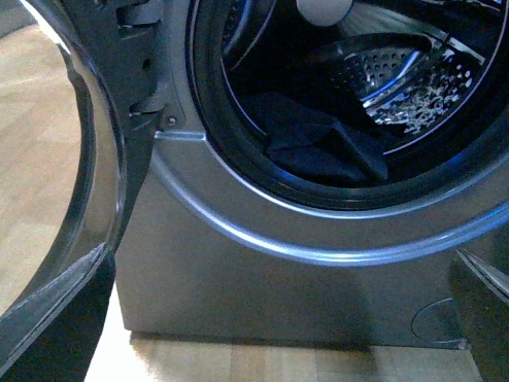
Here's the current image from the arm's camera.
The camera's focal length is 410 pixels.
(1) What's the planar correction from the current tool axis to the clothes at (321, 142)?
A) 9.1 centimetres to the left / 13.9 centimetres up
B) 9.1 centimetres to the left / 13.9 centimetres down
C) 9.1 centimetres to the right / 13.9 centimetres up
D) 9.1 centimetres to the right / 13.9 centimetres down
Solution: D) 9.1 centimetres to the right / 13.9 centimetres down
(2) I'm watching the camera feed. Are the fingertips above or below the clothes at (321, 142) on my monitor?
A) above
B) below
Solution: B) below
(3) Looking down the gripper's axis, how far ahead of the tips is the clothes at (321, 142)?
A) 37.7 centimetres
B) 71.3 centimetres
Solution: A) 37.7 centimetres
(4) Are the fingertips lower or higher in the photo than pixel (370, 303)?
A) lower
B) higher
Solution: B) higher
